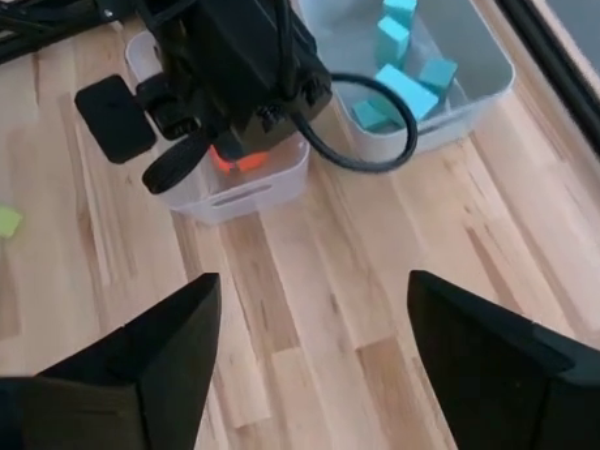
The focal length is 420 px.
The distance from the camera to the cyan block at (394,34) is 39.6 centimetres.
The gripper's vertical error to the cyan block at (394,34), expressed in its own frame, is 7.7 centimetres up.
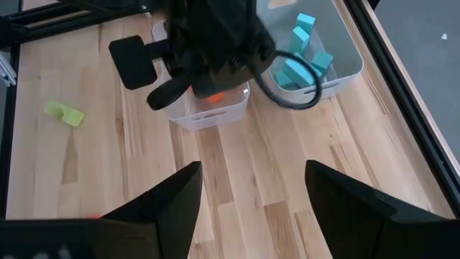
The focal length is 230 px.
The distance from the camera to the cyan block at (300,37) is 40.0 centimetres.
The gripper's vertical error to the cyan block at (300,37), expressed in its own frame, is 6.5 centimetres up.
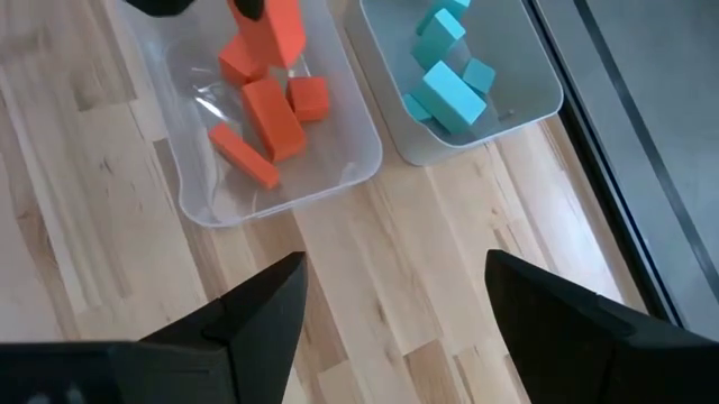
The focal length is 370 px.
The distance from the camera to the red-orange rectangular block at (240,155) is 28.6 centimetres.
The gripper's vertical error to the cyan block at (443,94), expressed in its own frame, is 3.2 centimetres up.
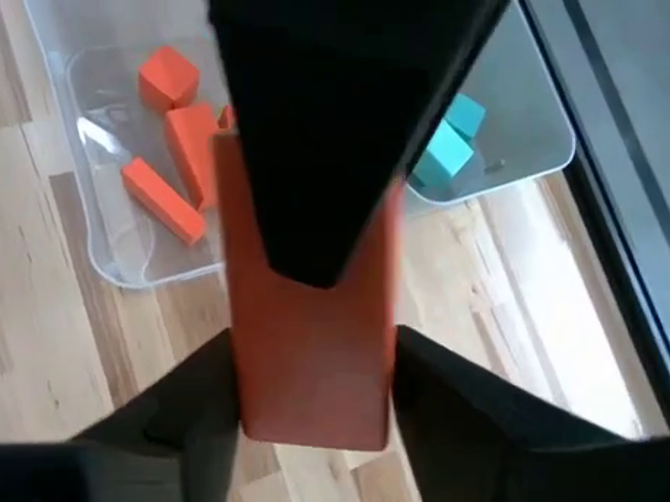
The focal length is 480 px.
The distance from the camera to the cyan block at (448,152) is 33.4 centimetres.
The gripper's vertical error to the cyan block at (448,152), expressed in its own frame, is 1.2 centimetres up.
